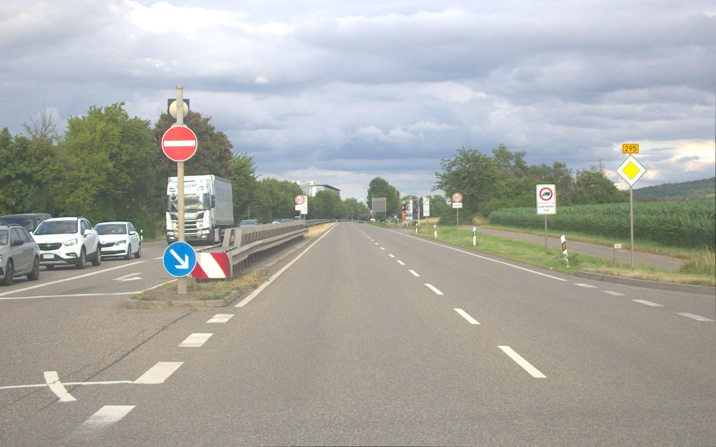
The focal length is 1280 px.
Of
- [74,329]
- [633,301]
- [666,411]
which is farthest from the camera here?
[633,301]

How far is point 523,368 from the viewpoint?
12.9 metres

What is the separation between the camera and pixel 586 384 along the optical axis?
11.9m

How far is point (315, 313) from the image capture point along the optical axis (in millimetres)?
19840

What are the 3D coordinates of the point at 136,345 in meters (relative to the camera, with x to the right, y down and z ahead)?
(-2.56, 1.47, 14.95)

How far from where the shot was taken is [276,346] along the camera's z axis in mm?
14856

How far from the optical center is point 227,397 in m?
10.9

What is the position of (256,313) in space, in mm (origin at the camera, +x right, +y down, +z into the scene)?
(-1521, 1439, 19506)

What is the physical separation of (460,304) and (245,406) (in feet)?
40.3

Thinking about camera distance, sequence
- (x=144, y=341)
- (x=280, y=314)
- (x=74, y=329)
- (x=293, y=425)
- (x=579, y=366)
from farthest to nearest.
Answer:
(x=280, y=314) > (x=74, y=329) > (x=144, y=341) > (x=579, y=366) > (x=293, y=425)

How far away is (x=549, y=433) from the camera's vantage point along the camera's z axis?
9163 mm

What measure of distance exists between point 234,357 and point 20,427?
187 inches

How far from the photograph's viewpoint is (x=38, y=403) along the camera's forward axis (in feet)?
34.5

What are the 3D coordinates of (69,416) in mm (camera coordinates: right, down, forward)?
(-2190, 1504, 9790)

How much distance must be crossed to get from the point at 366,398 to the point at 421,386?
0.89m

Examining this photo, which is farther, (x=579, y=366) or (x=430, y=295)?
(x=430, y=295)

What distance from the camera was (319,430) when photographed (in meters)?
9.31

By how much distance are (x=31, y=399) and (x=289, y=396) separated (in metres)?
2.19

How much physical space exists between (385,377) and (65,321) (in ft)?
26.1

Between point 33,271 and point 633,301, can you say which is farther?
point 33,271

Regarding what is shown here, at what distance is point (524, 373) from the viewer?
1258 cm

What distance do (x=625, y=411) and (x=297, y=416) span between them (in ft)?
8.60

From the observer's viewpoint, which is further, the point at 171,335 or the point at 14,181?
the point at 14,181
